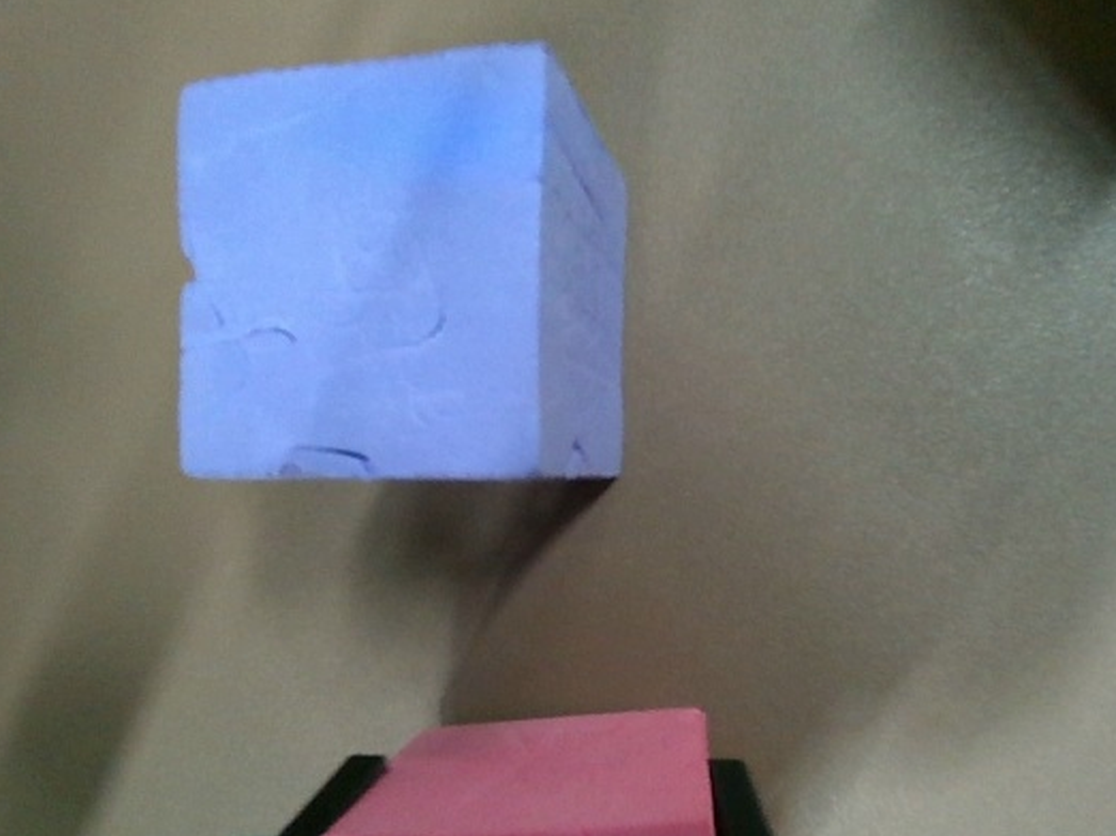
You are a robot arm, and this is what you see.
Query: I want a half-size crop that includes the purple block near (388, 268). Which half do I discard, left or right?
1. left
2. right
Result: 2.
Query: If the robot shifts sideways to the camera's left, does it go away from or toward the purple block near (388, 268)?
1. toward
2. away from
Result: 1.
